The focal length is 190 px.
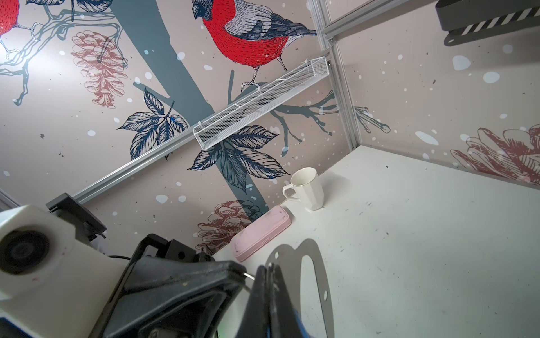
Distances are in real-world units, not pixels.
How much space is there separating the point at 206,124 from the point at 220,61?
0.619ft

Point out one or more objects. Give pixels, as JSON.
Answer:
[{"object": "keyring", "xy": [318, 263]}]

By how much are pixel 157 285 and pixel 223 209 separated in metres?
0.606

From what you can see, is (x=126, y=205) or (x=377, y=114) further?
(x=377, y=114)

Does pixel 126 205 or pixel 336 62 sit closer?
pixel 126 205

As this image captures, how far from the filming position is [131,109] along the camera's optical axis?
53.4 centimetres

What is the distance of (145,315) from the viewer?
0.104 m

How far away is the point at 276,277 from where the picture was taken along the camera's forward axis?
8.2cm

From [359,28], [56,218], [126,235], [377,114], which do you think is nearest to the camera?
[56,218]

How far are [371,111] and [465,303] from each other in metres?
0.557

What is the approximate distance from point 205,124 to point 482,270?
0.673 meters

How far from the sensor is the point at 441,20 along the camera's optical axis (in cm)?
28.8

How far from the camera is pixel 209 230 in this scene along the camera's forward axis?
709mm

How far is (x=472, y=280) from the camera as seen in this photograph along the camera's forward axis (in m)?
0.317

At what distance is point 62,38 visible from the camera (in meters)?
0.452

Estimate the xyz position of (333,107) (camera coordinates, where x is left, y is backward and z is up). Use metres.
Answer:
(-0.258, -0.766, 0.223)

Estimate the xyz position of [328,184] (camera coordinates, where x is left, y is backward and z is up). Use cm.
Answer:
(-21.2, -67.7, -6.0)

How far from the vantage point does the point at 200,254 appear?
0.184m
